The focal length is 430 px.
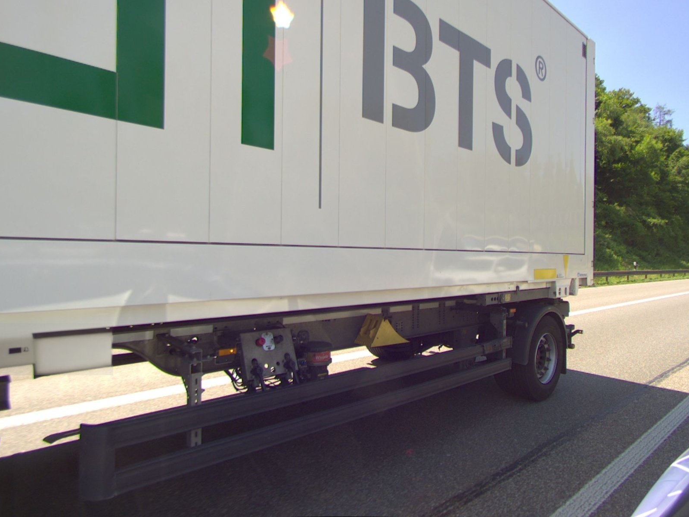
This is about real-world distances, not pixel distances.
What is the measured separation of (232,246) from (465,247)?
1.99 meters

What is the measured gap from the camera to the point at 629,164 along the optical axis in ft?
178

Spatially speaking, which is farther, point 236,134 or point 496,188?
point 496,188

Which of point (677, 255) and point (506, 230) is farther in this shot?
point (677, 255)

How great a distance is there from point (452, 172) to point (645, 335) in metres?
7.21

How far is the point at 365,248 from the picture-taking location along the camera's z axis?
2731 mm

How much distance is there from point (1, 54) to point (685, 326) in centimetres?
1182

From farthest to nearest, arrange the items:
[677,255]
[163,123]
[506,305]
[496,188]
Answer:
[677,255], [506,305], [496,188], [163,123]

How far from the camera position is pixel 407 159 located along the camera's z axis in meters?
2.98

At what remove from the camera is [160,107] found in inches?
73.5

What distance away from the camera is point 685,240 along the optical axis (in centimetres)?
6372

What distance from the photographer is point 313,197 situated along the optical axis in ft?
8.11

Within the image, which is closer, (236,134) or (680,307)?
(236,134)

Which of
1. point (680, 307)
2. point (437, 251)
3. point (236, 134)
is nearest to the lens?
point (236, 134)

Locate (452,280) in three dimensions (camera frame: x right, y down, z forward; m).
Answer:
(0.84, 0.16, 3.32)

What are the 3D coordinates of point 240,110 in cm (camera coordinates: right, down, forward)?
(-52, -72, 213)

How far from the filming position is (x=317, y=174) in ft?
8.14

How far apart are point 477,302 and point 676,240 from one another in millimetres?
74789

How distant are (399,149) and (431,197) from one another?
1.50 ft

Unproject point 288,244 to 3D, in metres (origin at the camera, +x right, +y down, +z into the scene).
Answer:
(-0.31, -0.07, 2.33)

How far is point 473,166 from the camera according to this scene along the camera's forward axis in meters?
3.52

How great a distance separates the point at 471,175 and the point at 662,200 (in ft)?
251

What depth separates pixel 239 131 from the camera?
2.14m
